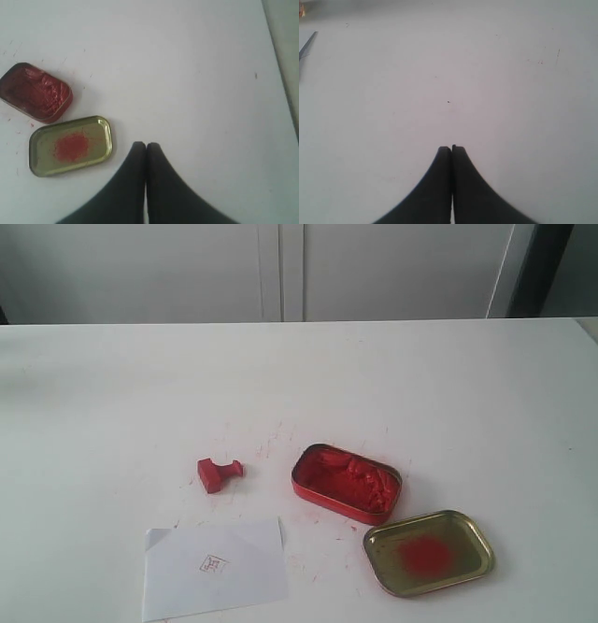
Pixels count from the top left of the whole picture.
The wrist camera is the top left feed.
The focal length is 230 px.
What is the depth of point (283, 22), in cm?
54.9
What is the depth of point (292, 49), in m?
0.515
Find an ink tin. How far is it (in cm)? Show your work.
Pixel: (35, 92)
Edges: (23, 113), (46, 72)
Apparent span = √((46 - 23)² + (113 - 72)²) = 47 px
True span ≈ 8.6 cm
Distance = focal length × true span / apparent span = 230 × 8.6 / 47 = 42.1 cm
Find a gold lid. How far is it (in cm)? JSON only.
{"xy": [70, 145], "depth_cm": 39.2}
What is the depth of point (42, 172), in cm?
37.2
